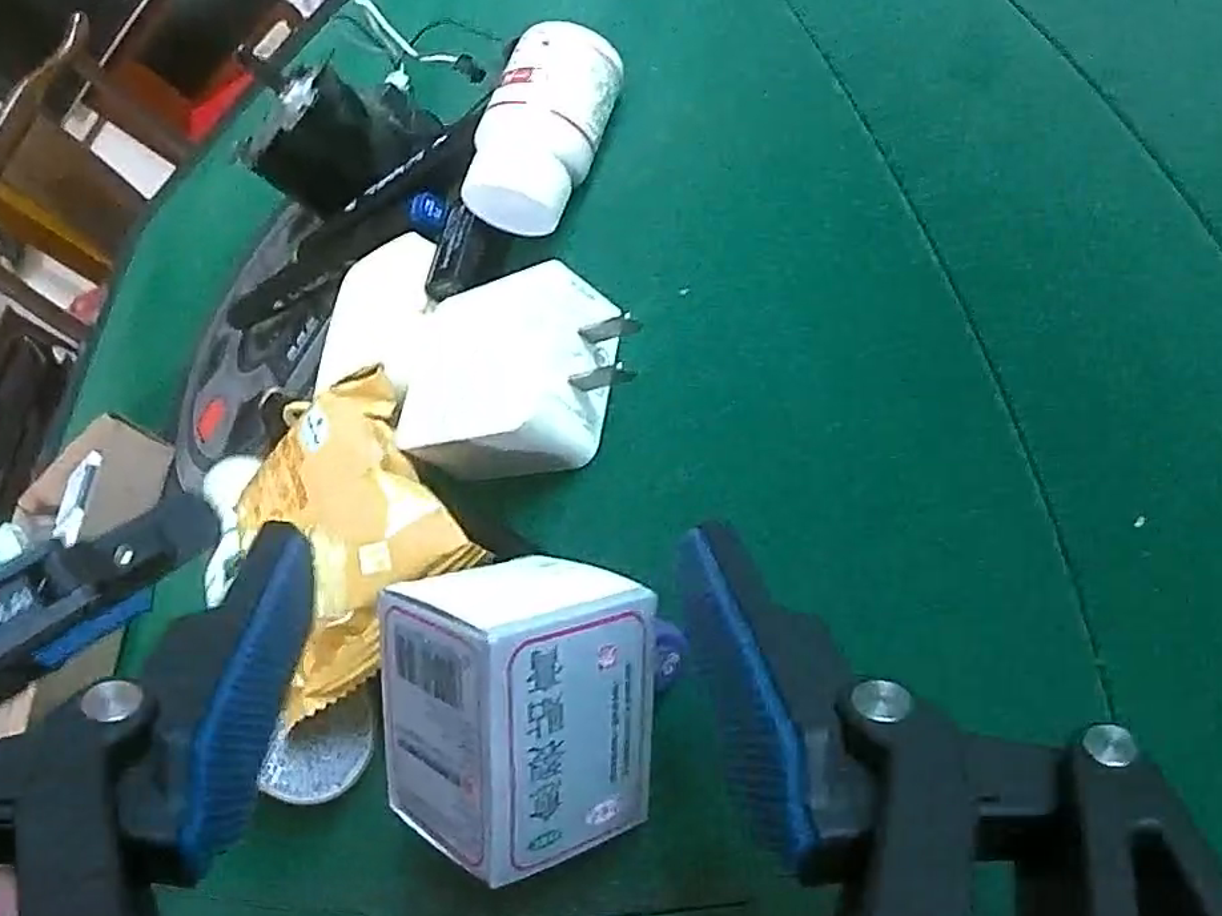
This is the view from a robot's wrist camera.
Which is closer: the small white medicine box, the packet? Return JSON. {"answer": "small white medicine box"}
Would the bottle go between two walls 6 centimetres apart? Return JSON. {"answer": true}
I'm trying to tell which is farther from the camera, the bottle or the charger. Return JSON. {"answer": "bottle"}
